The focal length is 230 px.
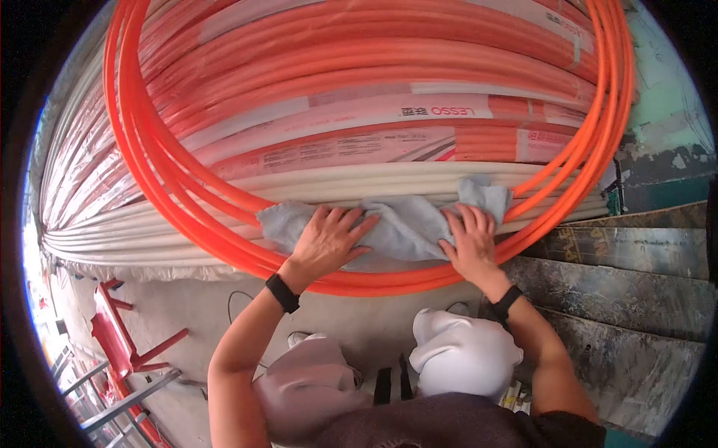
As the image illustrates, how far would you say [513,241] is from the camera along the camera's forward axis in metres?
0.472

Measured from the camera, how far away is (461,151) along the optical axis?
430mm

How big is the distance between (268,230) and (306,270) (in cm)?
9.8

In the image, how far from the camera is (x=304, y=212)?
363 mm

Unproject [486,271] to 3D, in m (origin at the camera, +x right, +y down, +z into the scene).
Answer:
(0.197, 0.069, 0.370)

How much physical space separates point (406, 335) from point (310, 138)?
0.547 meters

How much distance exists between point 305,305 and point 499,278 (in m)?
0.492

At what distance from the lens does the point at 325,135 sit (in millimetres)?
392

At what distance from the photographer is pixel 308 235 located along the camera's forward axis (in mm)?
356

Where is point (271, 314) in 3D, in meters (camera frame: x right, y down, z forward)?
(-0.147, 0.119, 0.294)

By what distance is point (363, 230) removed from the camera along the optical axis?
1.271 ft

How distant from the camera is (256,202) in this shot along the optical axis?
1.149 feet

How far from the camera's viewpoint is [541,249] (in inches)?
19.91

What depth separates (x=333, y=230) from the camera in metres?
0.360

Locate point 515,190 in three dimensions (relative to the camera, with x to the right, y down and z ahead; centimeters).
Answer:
(29.2, -8.6, 40.8)
